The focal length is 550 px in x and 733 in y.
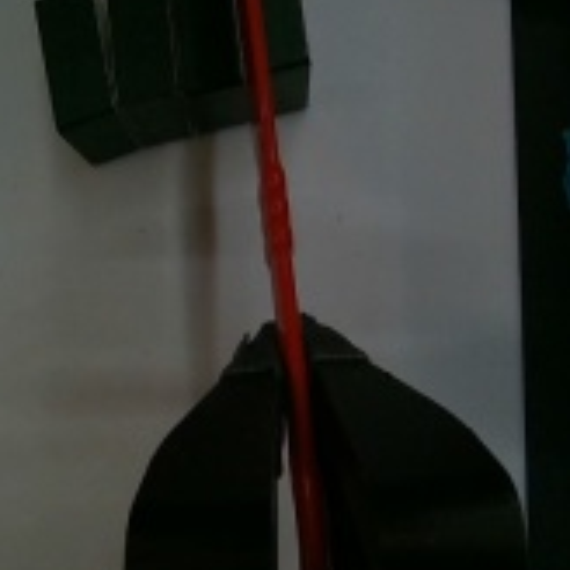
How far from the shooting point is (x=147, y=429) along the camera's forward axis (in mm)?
207

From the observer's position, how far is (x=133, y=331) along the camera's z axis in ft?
0.69

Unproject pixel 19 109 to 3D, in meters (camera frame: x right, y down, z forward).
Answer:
(-0.107, -0.053, 0.215)

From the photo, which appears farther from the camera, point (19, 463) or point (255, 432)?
point (19, 463)

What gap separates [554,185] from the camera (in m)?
0.21

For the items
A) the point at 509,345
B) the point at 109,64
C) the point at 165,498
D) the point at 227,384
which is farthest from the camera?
the point at 509,345

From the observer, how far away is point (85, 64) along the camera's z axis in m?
0.18

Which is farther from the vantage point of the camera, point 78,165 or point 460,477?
point 78,165

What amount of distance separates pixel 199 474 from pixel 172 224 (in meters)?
0.14

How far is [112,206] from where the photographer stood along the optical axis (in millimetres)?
213

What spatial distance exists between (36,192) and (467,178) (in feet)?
0.56

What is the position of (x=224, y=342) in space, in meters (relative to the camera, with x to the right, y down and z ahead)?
(-0.024, 0.017, 0.210)

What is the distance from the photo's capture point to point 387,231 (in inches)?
8.39

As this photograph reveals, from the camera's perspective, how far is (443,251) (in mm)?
213

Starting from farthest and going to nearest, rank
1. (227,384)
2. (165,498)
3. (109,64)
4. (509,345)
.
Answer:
1. (509,345)
2. (109,64)
3. (227,384)
4. (165,498)

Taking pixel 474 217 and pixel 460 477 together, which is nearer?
pixel 460 477

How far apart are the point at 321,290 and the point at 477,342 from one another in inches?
2.44

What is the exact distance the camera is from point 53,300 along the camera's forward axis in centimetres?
21.0

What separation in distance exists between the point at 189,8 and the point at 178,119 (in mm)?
30

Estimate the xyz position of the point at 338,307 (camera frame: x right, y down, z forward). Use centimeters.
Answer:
(2.1, 0.7, 21.1)

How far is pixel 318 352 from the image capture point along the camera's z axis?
0.381 feet

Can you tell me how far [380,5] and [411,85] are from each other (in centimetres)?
2.7

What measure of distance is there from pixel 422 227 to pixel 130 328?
117mm
